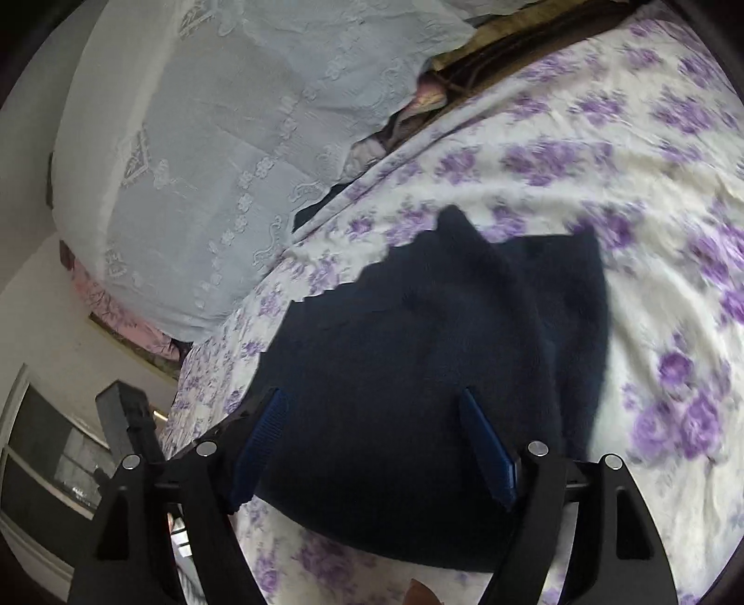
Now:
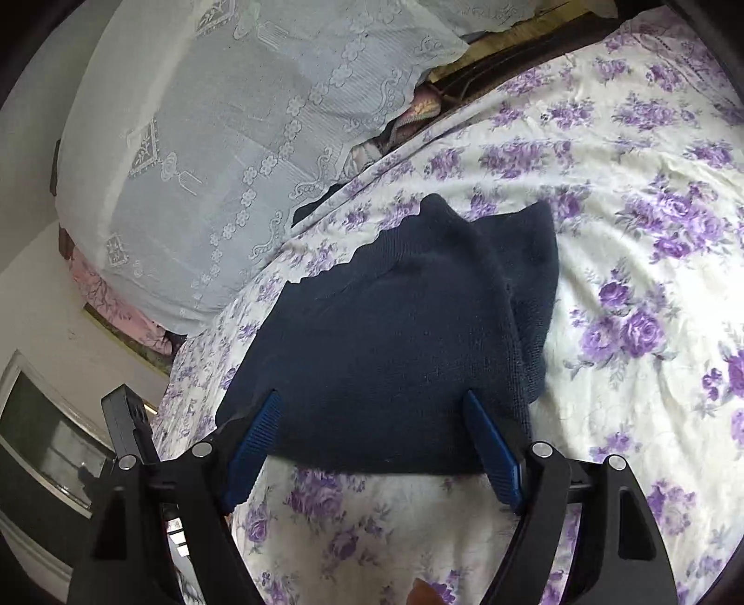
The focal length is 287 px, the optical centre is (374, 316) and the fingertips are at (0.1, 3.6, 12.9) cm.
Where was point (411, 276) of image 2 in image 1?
[428, 311]
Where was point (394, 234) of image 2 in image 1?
[406, 255]
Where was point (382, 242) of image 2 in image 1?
[392, 263]
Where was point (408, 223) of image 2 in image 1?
[422, 242]
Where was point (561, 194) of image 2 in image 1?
[608, 215]
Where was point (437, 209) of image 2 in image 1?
[455, 227]
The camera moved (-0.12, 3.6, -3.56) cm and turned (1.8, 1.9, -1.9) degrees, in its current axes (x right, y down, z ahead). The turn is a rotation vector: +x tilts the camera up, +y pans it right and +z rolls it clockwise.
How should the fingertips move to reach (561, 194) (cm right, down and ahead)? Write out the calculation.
Match in image 1: (608, 215)
Lens distortion: too large to triangulate
Estimated depth ≈ 15.4 cm
Right of the camera ≈ 13.0 cm
Down from the camera ≈ -8.4 cm
Offset = (right, down, depth) - fingertips = (13.0, -8.4, 15.4) - (0.1, 3.6, 12.9) = (12.9, -12.0, 2.5) cm
Is that point where the fingertips would close? no
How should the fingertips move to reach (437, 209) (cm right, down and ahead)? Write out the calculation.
Match in image 1: (455, 227)
Lens distortion: too large to triangulate
Estimated depth ≈ 22.4 cm
Right of the camera ≈ 5.3 cm
Down from the camera ≈ -8.9 cm
Offset = (right, down, depth) - fingertips = (5.3, -8.9, 22.4) - (0.1, 3.6, 12.9) = (5.2, -12.5, 9.5) cm
Is that point where the fingertips would close? no
